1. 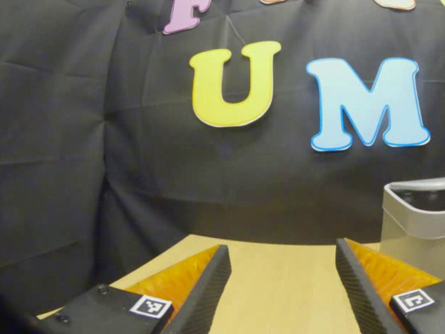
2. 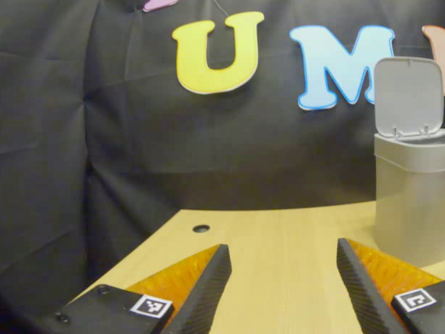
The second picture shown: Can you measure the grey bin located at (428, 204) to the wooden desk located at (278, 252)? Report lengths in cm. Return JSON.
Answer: {"estimate_cm": 36.5}
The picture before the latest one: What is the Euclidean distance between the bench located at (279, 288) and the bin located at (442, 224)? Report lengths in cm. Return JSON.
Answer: {"estimate_cm": 43.0}
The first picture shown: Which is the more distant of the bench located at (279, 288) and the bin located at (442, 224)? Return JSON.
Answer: {"estimate": "bench"}
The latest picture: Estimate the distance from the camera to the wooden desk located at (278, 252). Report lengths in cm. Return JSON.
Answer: {"estimate_cm": 52.1}
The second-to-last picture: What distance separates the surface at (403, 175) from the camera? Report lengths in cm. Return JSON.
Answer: {"estimate_cm": 55.3}
